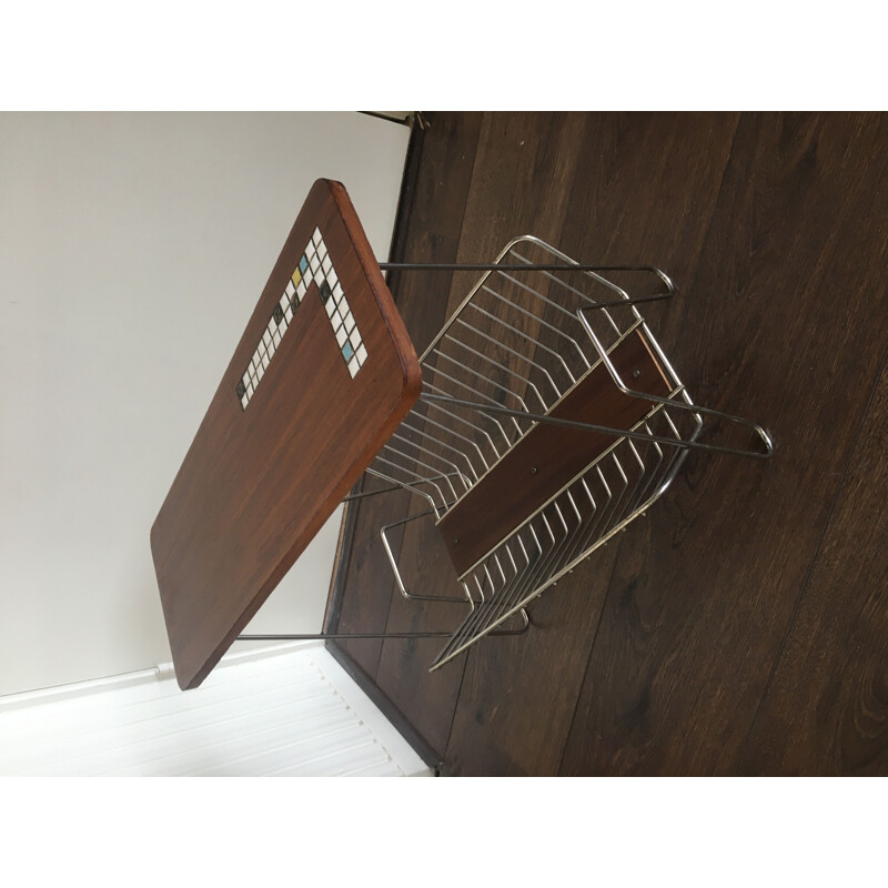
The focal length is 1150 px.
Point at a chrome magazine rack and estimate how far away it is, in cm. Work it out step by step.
Location: (538, 431)
Edge pixels: (432, 666), (623, 266)
Span in pixels = √((623 − 432)² + (666 − 266)²) = 443 px
Real span ≈ 52.5 cm
Distance from the camera = focal length × real span ÷ span in pixels = 1150 × 52.5 ÷ 443 = 136.3 cm
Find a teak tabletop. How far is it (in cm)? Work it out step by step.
Location: (280, 432)
Edge pixels: (178, 680), (360, 223)
Span in pixels = √((360 − 178)² + (680 − 223)²) = 492 px
Real span ≈ 46.3 cm
Distance from the camera = focal length × real span ÷ span in pixels = 1150 × 46.3 ÷ 492 = 108.2 cm
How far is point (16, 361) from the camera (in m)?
1.49
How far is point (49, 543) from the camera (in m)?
1.59
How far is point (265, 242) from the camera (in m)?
1.66
